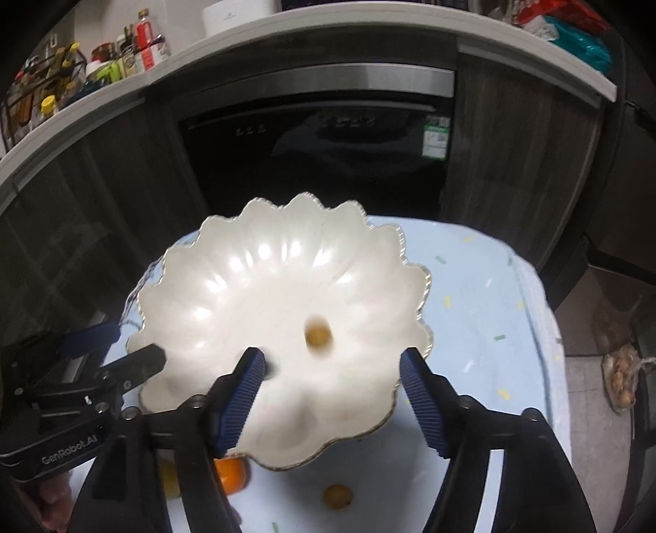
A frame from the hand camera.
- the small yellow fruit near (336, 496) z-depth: 0.135 m
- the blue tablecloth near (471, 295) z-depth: 0.252 m
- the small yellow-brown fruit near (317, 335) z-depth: 0.230 m
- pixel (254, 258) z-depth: 0.296 m
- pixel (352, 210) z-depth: 0.268 m
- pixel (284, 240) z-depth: 0.299 m
